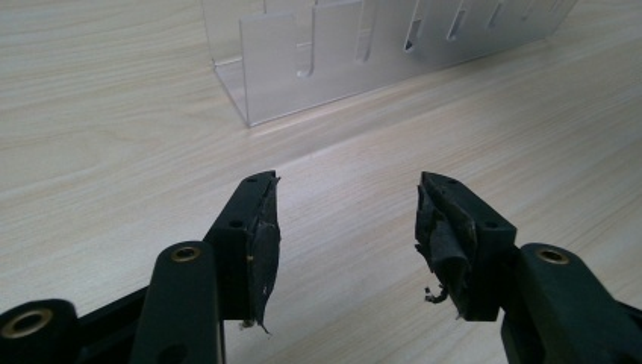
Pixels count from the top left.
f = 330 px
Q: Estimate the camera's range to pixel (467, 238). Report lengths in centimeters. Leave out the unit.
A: 7.7
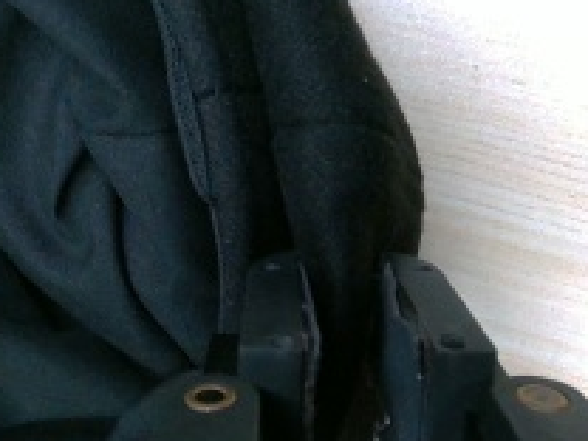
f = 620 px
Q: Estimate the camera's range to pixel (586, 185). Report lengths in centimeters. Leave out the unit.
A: 15.1
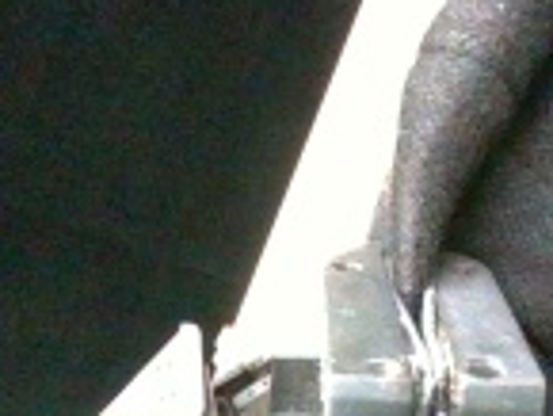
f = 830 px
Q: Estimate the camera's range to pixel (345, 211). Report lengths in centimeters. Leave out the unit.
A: 66.7
